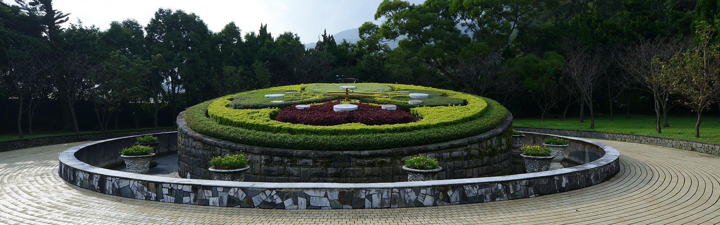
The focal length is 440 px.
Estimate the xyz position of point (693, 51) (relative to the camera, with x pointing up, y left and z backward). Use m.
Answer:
(2.22, -12.22, -16.19)

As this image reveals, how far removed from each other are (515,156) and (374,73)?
53.3 feet

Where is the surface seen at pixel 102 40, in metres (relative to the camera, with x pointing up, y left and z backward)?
(3.86, 13.77, -23.59)

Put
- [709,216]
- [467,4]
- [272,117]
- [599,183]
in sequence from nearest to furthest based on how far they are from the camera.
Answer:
[709,216]
[599,183]
[272,117]
[467,4]

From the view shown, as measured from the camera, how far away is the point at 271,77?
28.2 m

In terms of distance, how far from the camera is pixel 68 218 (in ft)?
20.6

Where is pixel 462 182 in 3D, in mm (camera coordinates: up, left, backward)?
(-1129, -1659, -7172)

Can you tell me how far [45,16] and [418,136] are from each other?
21.5m

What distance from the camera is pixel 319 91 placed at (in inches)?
676

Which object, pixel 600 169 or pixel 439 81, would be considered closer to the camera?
pixel 600 169

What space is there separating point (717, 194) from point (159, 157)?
15300 mm

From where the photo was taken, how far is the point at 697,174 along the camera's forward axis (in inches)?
379

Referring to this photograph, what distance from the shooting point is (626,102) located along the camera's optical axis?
2847 cm

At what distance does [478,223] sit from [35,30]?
79.2 ft

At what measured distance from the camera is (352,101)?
1458cm

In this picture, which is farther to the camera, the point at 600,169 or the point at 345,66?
the point at 345,66

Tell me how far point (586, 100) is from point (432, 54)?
949 cm

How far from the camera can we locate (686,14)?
80.8 ft

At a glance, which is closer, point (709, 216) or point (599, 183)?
point (709, 216)

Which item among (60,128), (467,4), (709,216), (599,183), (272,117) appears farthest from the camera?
(467,4)

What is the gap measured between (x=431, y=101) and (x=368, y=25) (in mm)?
20047

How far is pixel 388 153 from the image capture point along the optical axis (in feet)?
29.3

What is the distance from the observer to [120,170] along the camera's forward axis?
1309cm
